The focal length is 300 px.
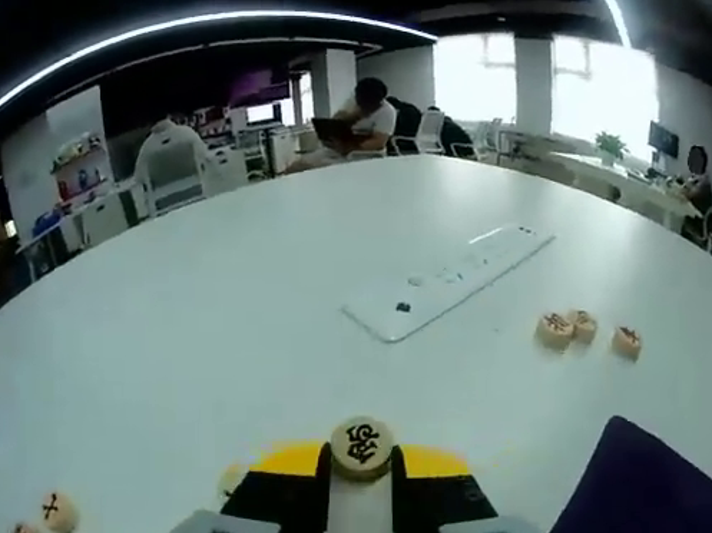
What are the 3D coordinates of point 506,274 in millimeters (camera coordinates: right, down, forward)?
(138, 4, 255)

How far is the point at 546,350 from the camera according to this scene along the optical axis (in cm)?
16.7

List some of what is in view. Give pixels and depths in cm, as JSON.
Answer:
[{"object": "white table", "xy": [229, 311], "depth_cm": 22.9}]

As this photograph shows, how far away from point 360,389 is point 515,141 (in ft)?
16.165

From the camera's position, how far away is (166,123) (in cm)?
180.6

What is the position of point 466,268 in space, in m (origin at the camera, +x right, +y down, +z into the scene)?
(0.101, 0.000, 0.265)

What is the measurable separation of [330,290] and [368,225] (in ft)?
0.479

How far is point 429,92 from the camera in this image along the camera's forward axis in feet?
15.644

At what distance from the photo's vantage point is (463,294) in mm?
230

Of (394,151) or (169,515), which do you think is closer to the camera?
(169,515)

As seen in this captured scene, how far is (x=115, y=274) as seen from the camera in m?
0.329

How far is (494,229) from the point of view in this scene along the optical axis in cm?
34.8

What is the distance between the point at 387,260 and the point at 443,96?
5.491 m

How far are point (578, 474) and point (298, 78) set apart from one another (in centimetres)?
735.5

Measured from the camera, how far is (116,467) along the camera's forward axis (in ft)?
0.328

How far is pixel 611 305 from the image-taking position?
0.201 metres

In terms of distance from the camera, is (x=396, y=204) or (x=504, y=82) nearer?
(x=396, y=204)

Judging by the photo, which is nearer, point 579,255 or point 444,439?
point 444,439
